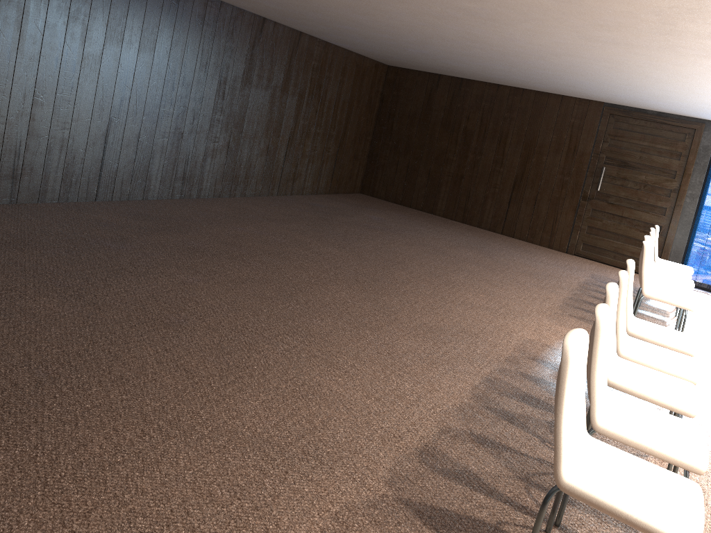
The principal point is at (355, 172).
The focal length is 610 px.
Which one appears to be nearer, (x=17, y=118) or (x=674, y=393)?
(x=674, y=393)

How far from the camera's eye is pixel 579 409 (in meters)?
2.35

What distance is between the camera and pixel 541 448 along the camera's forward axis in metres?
3.19

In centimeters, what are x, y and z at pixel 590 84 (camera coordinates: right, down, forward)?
(296, -111, 766)

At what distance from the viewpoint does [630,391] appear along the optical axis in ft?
9.95

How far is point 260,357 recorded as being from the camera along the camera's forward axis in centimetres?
355

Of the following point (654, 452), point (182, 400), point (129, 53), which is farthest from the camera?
point (129, 53)

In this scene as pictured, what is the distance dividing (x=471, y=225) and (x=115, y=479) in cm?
872

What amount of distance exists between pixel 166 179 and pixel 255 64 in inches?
77.9

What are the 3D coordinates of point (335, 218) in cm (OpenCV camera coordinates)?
(-27, 64, 846)

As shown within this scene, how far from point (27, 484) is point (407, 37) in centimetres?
583

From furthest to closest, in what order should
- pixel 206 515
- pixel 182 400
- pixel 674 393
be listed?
pixel 674 393 → pixel 182 400 → pixel 206 515

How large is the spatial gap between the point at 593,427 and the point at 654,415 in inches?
16.4

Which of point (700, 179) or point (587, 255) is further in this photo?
point (587, 255)

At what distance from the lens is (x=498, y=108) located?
1029cm

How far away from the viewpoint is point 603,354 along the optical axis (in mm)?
2867

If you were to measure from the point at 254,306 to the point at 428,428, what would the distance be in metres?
1.68

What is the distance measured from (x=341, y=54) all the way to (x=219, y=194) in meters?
3.25

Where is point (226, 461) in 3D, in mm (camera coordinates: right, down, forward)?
(-533, 1192, 2506)

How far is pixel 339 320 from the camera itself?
4.44 meters

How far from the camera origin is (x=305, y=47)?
29.5ft

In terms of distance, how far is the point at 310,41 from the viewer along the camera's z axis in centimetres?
905

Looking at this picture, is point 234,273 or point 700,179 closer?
point 234,273
